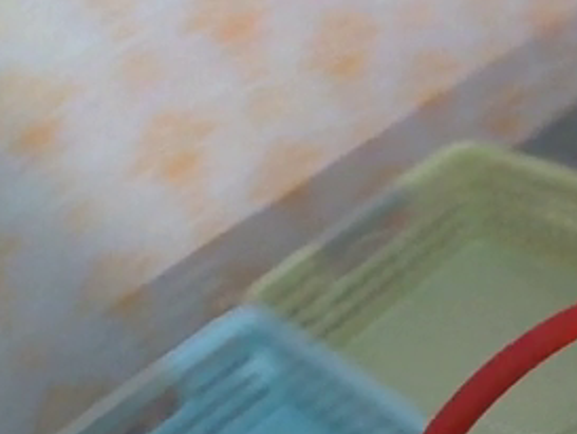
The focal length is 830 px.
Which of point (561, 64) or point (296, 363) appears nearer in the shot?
point (296, 363)

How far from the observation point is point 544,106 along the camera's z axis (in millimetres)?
751

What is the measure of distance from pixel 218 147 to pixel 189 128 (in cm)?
2.6

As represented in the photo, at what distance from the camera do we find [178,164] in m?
0.550

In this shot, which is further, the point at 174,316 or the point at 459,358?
the point at 174,316

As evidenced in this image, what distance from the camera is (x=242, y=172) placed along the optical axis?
57.9 centimetres

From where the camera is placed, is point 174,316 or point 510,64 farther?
point 510,64

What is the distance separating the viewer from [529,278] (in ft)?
1.897

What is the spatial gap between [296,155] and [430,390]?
0.194 metres

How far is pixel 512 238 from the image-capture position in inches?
23.75

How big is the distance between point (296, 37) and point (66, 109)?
16.4 centimetres

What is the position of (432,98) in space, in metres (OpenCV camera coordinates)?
(0.114, -0.092, 0.664)

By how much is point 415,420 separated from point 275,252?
241 millimetres

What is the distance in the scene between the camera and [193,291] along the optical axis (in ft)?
1.918

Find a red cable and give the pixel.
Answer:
[546,329]

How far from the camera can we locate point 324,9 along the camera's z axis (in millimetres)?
581

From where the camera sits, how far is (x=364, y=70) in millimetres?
617

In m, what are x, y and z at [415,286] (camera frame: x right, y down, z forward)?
(0.093, 0.051, 0.602)
